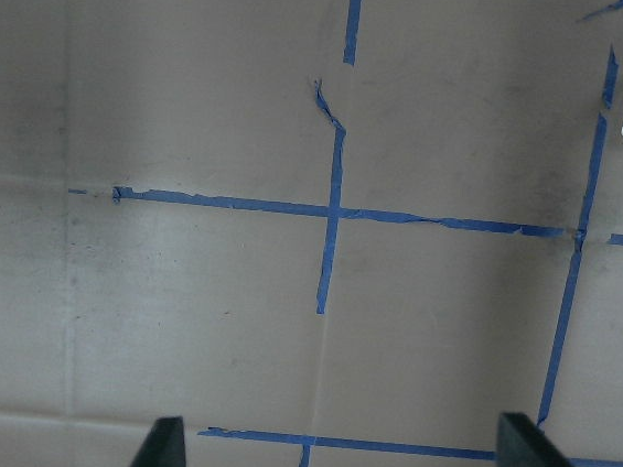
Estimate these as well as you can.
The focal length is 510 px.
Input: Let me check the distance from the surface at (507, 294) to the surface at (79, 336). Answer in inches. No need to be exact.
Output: 17 in.
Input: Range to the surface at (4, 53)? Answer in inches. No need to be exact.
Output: 18 in.
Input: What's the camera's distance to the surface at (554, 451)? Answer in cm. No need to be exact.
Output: 12 cm.
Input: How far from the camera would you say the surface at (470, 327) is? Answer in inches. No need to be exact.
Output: 20 in.
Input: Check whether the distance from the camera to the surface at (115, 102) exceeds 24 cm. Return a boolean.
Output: True
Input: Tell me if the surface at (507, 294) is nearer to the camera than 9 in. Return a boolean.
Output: False
